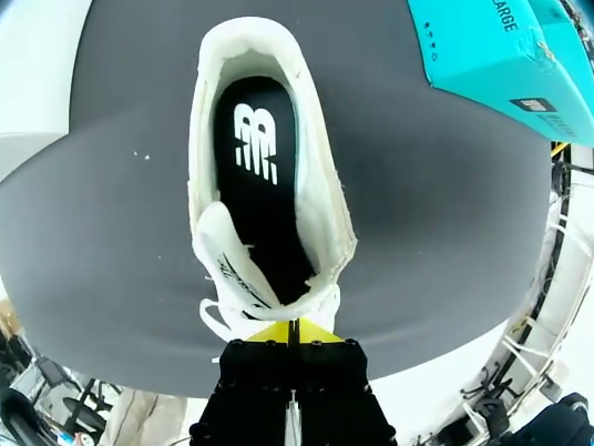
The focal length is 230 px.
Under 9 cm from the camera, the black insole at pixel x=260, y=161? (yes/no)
No.
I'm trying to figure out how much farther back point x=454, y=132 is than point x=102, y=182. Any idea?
3.4 cm.
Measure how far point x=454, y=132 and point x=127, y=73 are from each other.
35.9 cm.
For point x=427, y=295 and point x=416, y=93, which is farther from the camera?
Point x=427, y=295.
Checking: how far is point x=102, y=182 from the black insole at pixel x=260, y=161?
17.6 cm.
